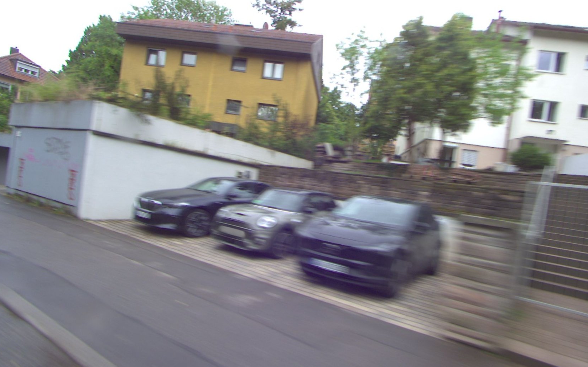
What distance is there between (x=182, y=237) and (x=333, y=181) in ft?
18.1

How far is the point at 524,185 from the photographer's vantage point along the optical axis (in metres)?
12.2

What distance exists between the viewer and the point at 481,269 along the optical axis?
3767mm

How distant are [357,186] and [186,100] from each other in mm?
6199

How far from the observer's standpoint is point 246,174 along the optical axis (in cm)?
1343

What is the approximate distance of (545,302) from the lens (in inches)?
216

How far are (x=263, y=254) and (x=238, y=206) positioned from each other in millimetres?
1249

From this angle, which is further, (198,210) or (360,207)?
(198,210)

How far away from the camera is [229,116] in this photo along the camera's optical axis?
74.6 feet

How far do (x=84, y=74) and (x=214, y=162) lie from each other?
4.38 m

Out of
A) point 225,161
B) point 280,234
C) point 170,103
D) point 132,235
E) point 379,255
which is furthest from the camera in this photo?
point 225,161

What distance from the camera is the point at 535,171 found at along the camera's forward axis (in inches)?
490

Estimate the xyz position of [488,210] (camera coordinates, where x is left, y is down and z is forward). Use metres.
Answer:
(-5.11, 0.68, 9.13)

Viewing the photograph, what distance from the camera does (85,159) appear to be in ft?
29.9

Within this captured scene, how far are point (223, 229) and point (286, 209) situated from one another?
8.21 feet

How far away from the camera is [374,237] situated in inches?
209

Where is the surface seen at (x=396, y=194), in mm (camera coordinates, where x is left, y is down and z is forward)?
(-3128, 327, 10608)

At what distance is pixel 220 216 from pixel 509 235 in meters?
5.55

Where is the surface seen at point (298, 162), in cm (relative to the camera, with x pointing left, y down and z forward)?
(-25, -93, 1658)

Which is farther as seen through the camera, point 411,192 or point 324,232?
point 411,192

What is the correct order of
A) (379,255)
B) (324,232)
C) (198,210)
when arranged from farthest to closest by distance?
(198,210) > (324,232) > (379,255)

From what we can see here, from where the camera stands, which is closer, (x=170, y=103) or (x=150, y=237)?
(x=150, y=237)

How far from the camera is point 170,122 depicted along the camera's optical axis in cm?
1086
